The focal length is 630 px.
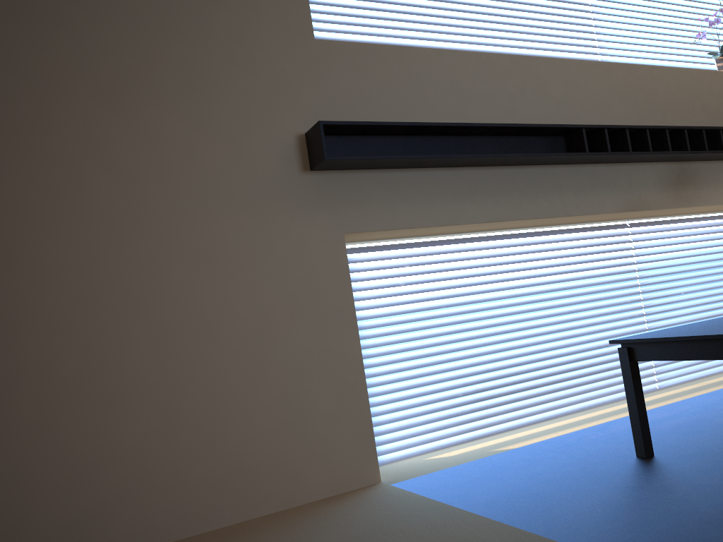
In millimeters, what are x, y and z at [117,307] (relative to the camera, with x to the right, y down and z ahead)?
(-1153, 94, 2958)

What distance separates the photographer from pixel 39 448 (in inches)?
108

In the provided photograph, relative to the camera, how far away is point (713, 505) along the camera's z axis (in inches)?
93.4

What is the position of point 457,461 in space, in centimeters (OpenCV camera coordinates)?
(56, 102, 367)

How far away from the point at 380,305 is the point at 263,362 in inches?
39.4

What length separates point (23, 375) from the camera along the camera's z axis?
9.03 ft

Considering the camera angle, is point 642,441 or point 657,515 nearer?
point 657,515

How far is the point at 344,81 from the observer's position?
144 inches

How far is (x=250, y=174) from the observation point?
10.9 ft

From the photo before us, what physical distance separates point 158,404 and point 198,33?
192 centimetres

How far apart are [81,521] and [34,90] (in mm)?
1982

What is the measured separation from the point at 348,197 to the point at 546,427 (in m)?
2.08

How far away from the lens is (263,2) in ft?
11.4

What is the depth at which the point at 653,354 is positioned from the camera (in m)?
3.06

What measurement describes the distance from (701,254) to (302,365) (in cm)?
395

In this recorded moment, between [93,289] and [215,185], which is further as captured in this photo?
[215,185]

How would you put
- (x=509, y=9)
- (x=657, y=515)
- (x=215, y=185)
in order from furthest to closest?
(x=509, y=9) → (x=215, y=185) → (x=657, y=515)

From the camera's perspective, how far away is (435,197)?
151 inches

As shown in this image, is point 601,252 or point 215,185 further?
point 601,252

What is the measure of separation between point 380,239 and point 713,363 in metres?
3.34

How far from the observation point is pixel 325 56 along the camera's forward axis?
3.62 metres

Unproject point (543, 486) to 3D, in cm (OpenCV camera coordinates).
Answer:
(85, 93, 293)

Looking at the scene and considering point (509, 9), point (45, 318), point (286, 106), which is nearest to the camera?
point (45, 318)
